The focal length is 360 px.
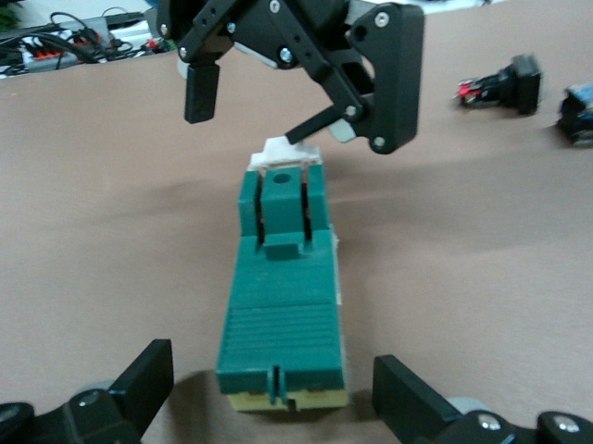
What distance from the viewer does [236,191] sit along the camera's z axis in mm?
260

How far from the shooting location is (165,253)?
217mm

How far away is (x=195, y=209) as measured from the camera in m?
0.250

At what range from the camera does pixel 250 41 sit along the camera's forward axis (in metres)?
0.186

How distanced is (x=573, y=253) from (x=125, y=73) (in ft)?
2.018

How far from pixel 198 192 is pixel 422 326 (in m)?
0.181

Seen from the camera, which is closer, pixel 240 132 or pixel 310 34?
pixel 310 34

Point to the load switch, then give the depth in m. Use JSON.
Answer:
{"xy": [283, 296], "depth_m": 0.141}

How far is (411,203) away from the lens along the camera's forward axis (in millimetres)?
225

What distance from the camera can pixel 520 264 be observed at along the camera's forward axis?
0.178m

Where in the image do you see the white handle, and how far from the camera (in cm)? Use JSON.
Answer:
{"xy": [283, 154], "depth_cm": 19.7}

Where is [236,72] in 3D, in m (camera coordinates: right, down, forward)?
(-0.085, -0.209, 0.487)

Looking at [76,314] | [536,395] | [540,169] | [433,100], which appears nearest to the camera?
[536,395]

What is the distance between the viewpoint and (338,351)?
121 mm

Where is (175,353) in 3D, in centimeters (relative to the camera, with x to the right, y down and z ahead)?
(-5.6, 5.8, 16.3)

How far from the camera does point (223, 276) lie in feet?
0.646

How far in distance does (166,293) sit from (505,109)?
309mm

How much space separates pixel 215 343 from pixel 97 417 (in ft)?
0.219

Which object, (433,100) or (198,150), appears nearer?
(198,150)
